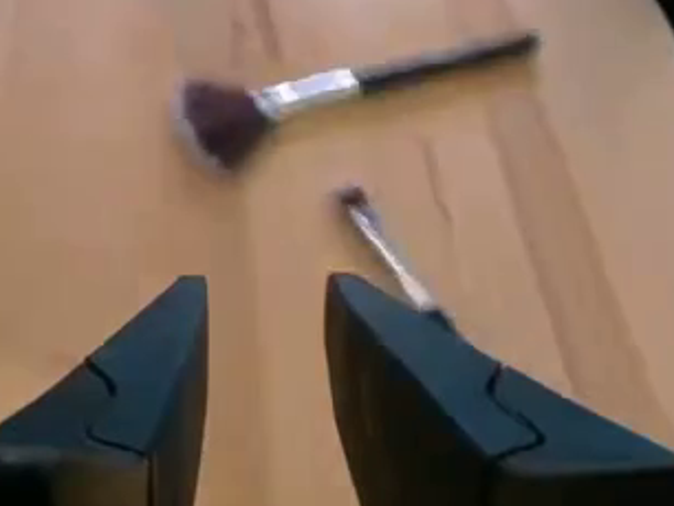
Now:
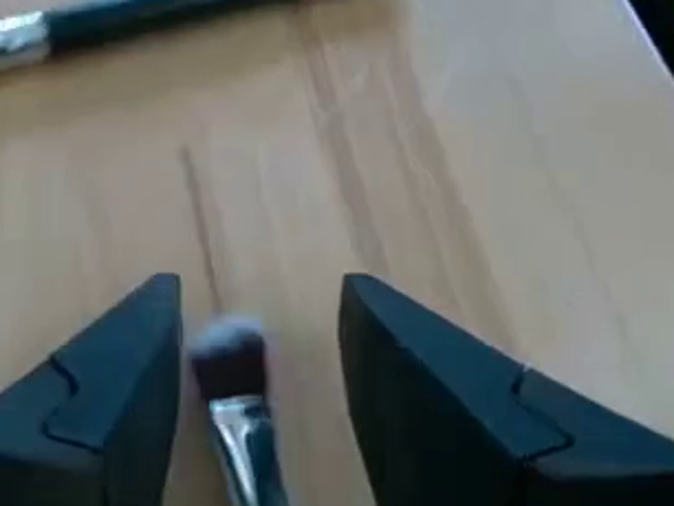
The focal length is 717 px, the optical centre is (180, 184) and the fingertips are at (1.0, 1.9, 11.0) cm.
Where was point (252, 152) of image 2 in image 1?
[458, 143]
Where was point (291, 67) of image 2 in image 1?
[477, 101]
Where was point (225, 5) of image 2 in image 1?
[443, 69]
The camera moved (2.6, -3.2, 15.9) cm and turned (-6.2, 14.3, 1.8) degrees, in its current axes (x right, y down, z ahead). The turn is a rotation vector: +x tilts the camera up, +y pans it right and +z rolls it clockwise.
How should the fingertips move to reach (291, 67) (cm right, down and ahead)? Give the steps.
Same point in image 1: (477, 101)
Lens distortion: too large to triangulate
Estimated depth: about 14.0 cm
Right of the camera = (x - centre x) * depth / focal length = (291 - 180) * 14.0 / 717 = 2.2 cm
Down from the camera = (y - centre y) * depth / focal length = (67 - 184) * 14.0 / 717 = -2.3 cm
Offset = (right, down, depth) - fingertips = (2.2, -2.3, 14.0) - (1.0, 1.9, 11.0) = (1.2, -4.2, 3.0) cm
Between the fingers? no
